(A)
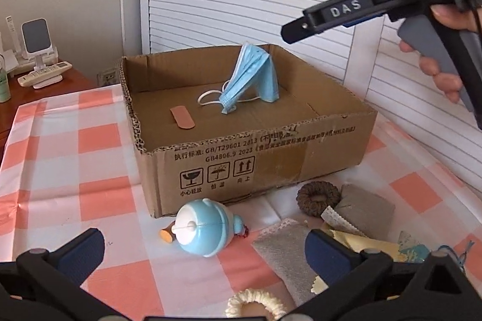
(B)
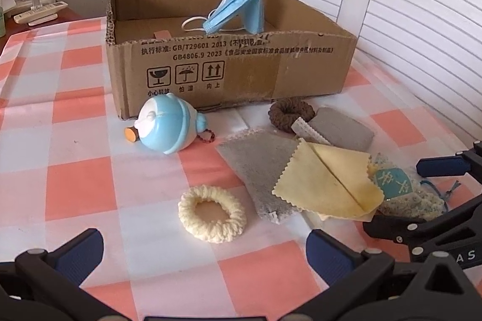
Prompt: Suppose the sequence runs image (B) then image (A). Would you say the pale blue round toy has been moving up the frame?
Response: no

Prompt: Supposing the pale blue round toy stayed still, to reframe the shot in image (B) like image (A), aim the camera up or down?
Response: up

